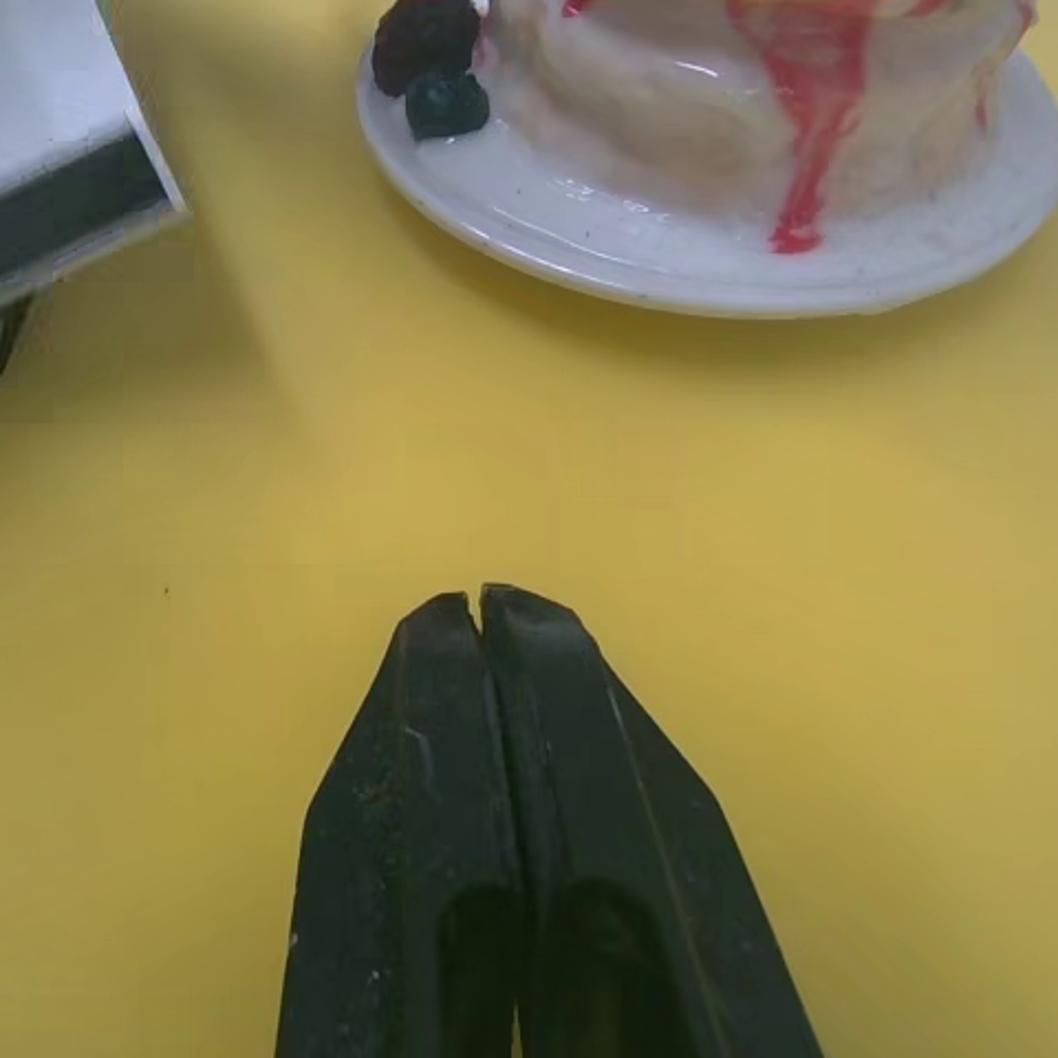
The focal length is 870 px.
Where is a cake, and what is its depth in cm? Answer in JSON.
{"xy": [781, 115], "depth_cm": 11.8}
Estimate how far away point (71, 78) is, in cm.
10.3
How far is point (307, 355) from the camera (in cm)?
13.7
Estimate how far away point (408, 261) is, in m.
0.150
